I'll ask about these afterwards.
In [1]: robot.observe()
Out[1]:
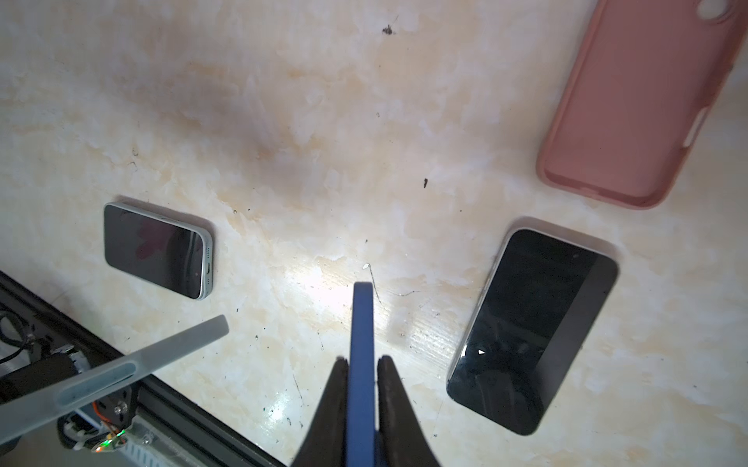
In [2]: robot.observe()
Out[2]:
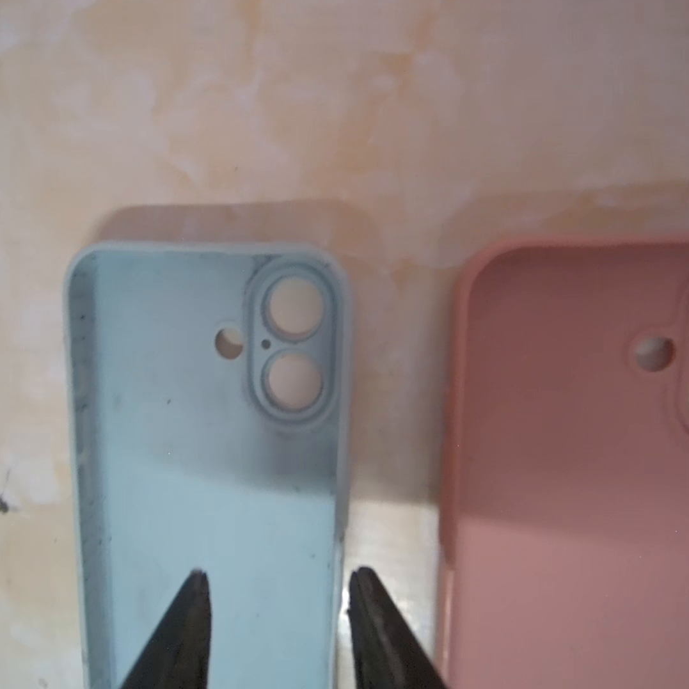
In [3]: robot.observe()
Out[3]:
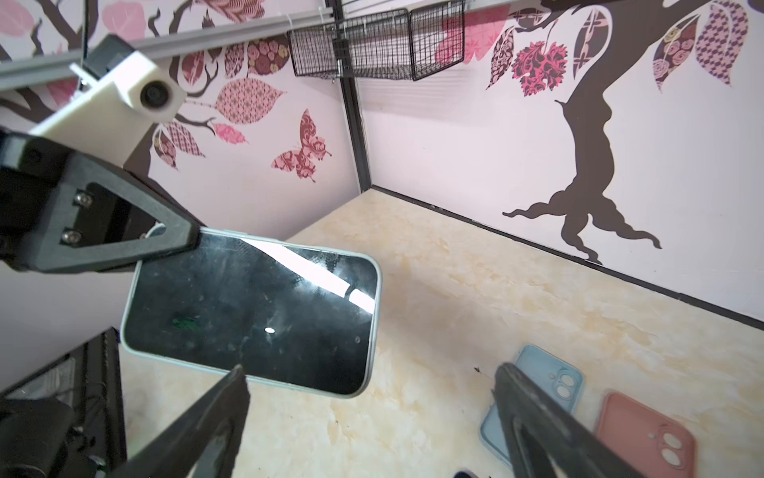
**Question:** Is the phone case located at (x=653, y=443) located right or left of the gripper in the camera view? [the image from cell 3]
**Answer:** right

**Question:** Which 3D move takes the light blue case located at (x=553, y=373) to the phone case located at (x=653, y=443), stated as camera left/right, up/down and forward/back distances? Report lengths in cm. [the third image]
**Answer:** right by 6.1 centimetres, down by 3.5 centimetres, back by 7.0 centimetres

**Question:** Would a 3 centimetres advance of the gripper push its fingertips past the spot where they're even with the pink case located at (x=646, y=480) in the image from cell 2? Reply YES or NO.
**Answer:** YES

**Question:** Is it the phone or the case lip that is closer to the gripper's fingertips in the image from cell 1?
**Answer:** the case lip

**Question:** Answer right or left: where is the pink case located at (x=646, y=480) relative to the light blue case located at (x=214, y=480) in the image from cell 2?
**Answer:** right

